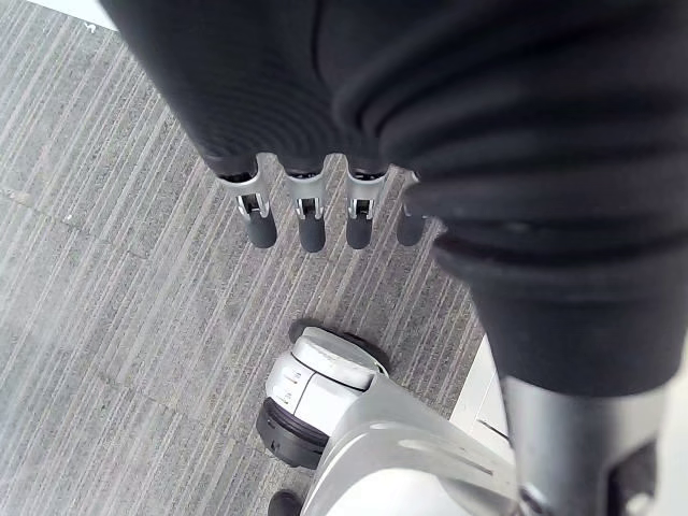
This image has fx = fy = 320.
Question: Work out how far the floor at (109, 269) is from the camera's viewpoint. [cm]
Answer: 62.9 cm

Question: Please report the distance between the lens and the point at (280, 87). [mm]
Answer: 74 mm

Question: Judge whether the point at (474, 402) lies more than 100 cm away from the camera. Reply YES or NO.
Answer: NO

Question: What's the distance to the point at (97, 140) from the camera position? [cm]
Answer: 65.7 cm

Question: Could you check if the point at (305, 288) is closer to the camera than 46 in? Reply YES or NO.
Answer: YES

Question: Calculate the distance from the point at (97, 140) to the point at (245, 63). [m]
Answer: 0.801 m

